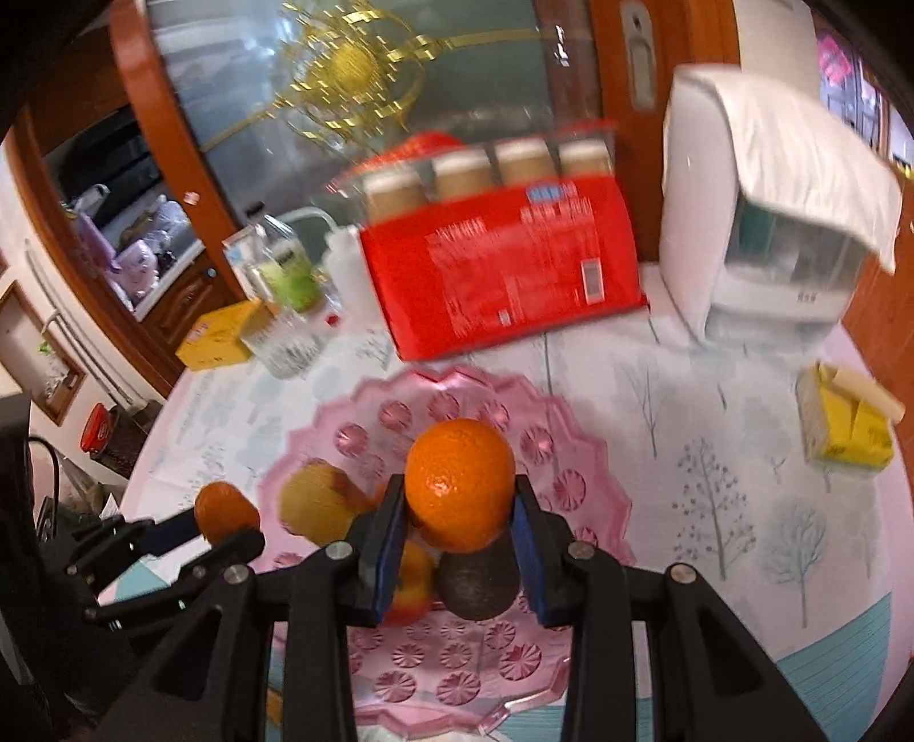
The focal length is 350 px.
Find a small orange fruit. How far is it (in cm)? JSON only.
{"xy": [458, 475], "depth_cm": 10.6}
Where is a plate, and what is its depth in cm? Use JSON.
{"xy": [433, 676], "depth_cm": 17.4}
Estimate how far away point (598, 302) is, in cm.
34.5
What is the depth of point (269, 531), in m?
0.235
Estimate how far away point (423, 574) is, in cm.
20.7
